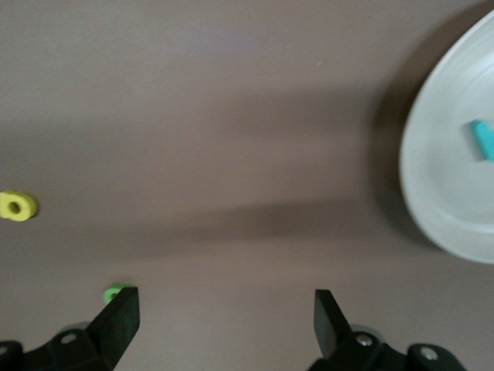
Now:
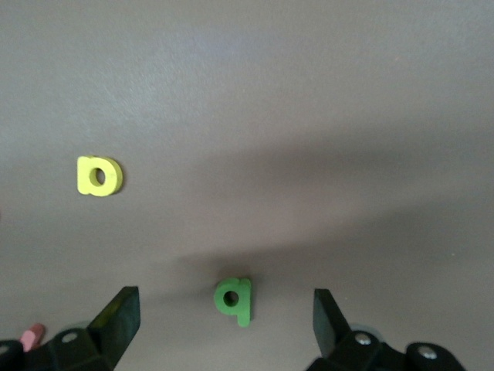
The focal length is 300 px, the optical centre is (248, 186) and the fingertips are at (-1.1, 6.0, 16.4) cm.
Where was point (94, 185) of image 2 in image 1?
[12, 213]
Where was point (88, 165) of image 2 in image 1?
[7, 199]
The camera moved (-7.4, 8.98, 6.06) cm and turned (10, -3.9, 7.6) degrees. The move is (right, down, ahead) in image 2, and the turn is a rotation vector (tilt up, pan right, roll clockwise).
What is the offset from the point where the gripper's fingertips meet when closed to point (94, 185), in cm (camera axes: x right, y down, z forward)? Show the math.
Match in image 1: (12, 213)
Lens distortion: small
Corrected for the turn = (12, 213) rotated by (-10, 3.9, -7.6) degrees = (44, 294)
Parallax in y = 294 - 185 = 109 px
Pixels from centre = 294 - 186 = 108 px
Depth = (focal length * move down - pixels from centre * move ahead) / parallax = (300 * 8.98 - 108 * 6.06) / 109 = (2694 - 654.48) / 109 = 2039.52 / 109 = 18.7 cm
Right of the camera = (x - centre x) * depth / focal length = (94 - 248) * 18.7 / 300 = -9.6 cm
Down from the camera = (y - centre y) * depth / focal length = (185 - 186) * 18.7 / 300 = -0.1 cm
Offset = (right, down, depth) - fingertips = (-9.6, -0.1, 18.7) - (-1.1, 6.0, 16.4) = (-8.5, -6.1, 2.3) cm
Would the fingertips close on that exact spot? no
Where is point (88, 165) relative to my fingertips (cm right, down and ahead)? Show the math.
Match in image 1: (7, 199)
Lens distortion: small
Corrected for the turn = (7, 199) rotated by (-10, 3.9, -7.6) degrees = (39, 280)
Parallax in y = 280 - 165 = 115 px
Pixels from centre = 280 - 186 = 94 px
Depth = (focal length * move down - pixels from centre * move ahead) / parallax = (300 * 8.98 - 94 * 6.06) / 115 = (2694 - 569.64) / 115 = 2124.36 / 115 = 18.5 cm
Right of the camera: about -10.1 cm
Down from the camera: about -1.3 cm
Offset = (right, down, depth) - fingertips = (-10.1, -1.3, 18.5) - (-1.1, 6.0, 16.4) = (-9.0, -7.3, 2.1) cm
Would the fingertips close on that exact spot? no
